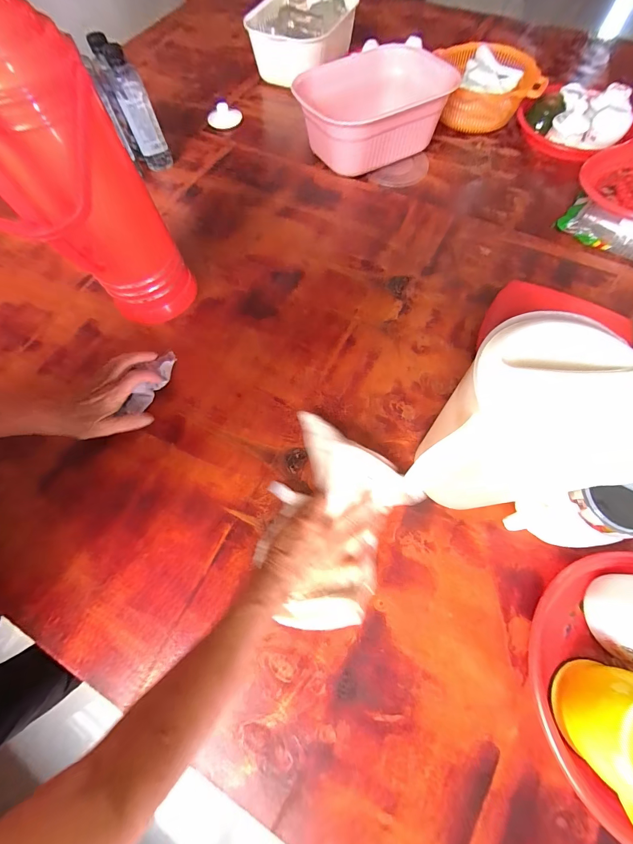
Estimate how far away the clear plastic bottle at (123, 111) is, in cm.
61.8
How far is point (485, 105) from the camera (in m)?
0.711
